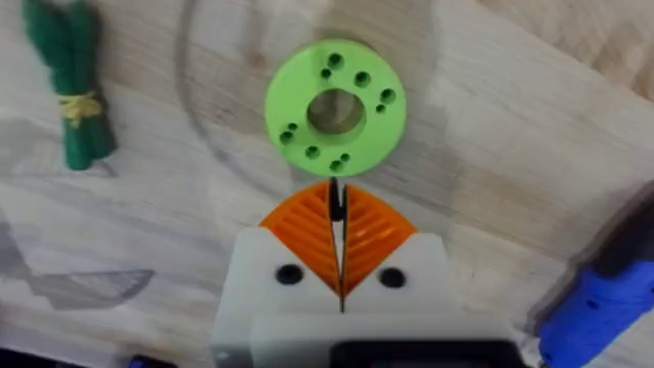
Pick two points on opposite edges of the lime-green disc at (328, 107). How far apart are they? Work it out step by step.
Physical size ~ 8.6 cm
Edges: (266, 107), (405, 107)
Apparent size = 405 - 266 = 139 px
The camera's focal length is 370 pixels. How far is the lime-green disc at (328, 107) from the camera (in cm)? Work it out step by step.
Depth = focal length * physical size / apparent size = 370 * 8.6 / 139 = 22.9 cm
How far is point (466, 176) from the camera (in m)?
0.28
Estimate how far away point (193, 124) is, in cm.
25.4
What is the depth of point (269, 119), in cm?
23.4
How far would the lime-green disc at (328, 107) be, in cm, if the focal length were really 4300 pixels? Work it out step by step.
Depth = focal length * physical size / apparent size = 4300 * 8.6 / 139 = 266.0 cm
